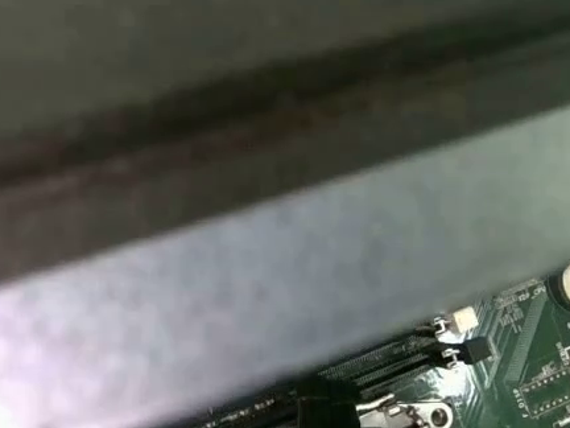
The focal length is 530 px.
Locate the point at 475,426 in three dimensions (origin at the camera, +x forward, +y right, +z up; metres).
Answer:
(0.173, 0.063, -0.070)

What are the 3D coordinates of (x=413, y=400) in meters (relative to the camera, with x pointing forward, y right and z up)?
(0.171, 0.042, -0.061)

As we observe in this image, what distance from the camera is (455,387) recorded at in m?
0.174

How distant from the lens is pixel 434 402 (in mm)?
172

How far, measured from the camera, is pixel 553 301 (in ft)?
0.603

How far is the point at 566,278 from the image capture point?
179mm

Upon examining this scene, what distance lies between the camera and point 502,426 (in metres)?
0.174

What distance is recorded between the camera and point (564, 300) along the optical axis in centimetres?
18.0

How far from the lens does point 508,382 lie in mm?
177

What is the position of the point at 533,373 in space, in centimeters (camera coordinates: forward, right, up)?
(17.9, 8.6, -5.5)

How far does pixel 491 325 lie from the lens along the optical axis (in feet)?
0.588

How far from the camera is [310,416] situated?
0.114 meters
